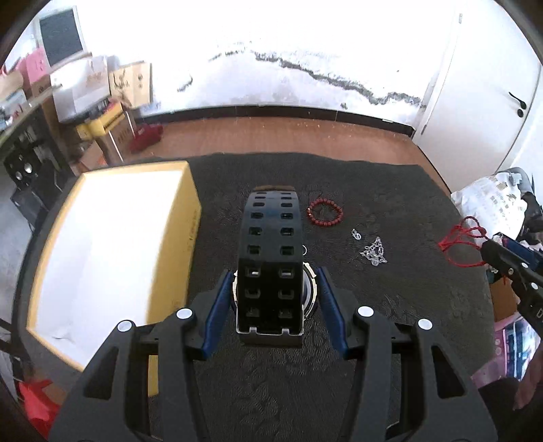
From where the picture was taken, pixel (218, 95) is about 129.0 cm away.
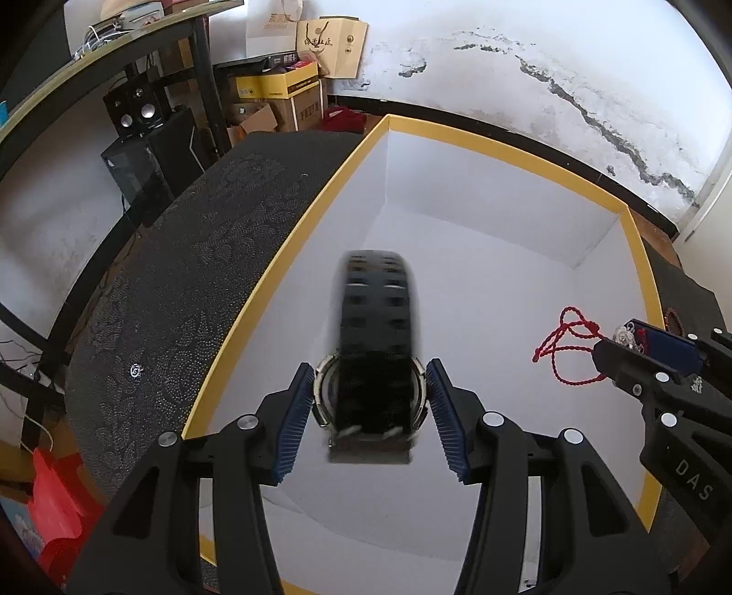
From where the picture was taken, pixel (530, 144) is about 115.1 cm away.
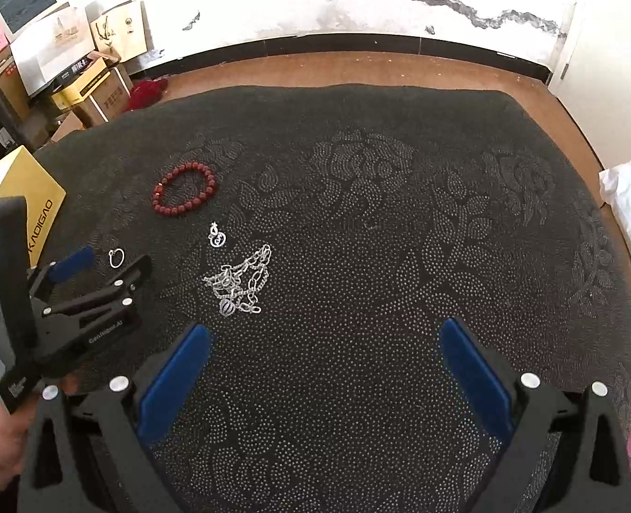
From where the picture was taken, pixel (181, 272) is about 20.8 cm away.
